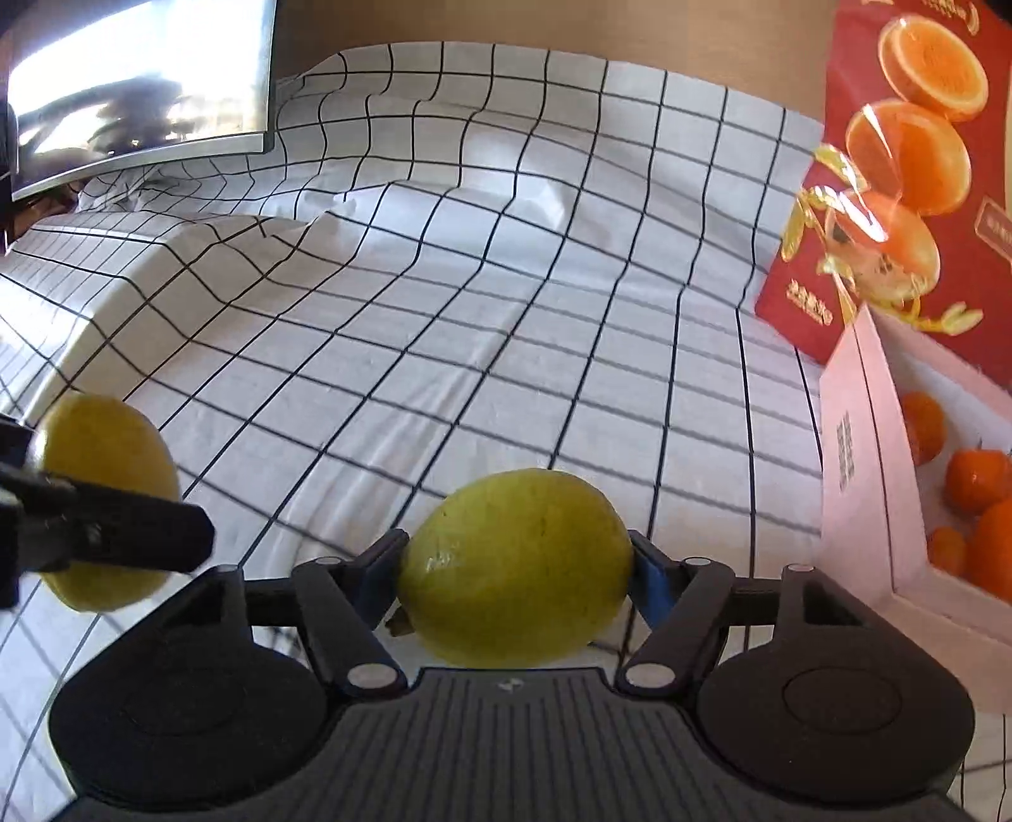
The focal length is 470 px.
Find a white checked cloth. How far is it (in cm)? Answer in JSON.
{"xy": [479, 261], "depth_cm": 31.8}
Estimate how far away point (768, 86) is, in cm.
24.3
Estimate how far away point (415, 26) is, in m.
0.29
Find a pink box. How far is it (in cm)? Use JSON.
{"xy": [880, 503], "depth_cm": 13.7}
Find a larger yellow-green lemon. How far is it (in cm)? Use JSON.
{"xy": [514, 572], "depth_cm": 9.5}
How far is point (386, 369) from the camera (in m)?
0.24
